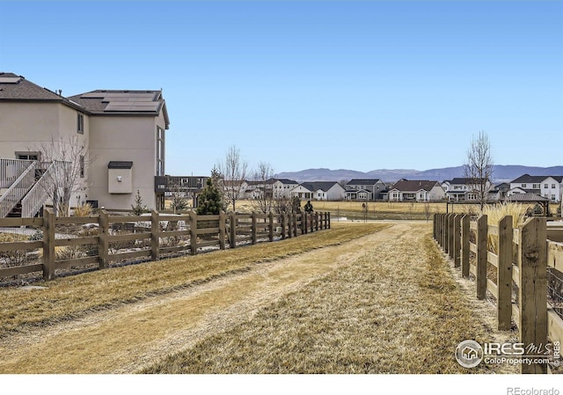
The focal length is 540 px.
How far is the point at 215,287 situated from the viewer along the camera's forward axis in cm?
935

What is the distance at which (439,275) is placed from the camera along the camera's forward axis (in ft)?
34.0

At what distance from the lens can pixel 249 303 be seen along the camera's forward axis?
25.9 feet

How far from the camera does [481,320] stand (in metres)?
6.65

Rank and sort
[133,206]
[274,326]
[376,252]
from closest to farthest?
[274,326], [376,252], [133,206]

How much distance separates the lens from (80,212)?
2188 centimetres

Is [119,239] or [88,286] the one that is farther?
[119,239]

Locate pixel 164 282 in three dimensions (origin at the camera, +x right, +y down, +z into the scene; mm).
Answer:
(-2108, 1532, 9625)

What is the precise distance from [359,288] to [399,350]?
3.41m

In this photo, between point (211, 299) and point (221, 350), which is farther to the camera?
point (211, 299)

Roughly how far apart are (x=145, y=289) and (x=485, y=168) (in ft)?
83.4

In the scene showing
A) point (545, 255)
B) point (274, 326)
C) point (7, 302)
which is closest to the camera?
point (545, 255)

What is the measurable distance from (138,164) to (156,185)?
166 centimetres

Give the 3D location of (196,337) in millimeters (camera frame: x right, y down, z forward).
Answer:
(-949, 1563, 5992)

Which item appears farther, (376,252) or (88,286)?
(376,252)

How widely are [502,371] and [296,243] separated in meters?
13.9

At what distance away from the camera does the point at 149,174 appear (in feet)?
109

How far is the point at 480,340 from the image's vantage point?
18.9 feet

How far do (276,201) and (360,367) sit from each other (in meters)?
30.5

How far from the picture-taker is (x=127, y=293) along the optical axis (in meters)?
8.56

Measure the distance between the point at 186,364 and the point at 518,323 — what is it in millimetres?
3359

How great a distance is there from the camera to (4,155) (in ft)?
92.2

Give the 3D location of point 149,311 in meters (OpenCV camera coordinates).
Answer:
(-1.84, 1.59, 7.45)
